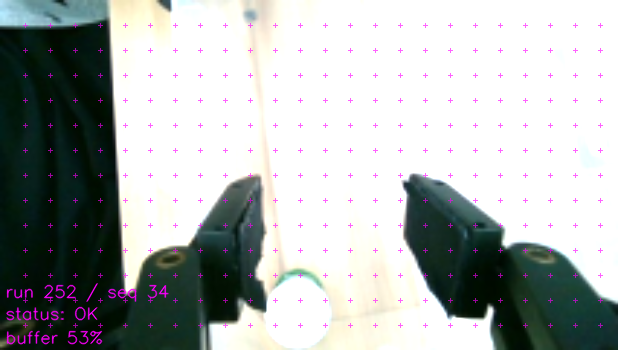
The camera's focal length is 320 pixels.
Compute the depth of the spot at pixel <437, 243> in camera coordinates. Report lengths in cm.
8.1

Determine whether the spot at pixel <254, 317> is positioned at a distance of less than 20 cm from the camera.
no

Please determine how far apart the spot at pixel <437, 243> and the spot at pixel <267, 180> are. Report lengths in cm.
20.4

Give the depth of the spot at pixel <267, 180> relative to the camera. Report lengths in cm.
27.3

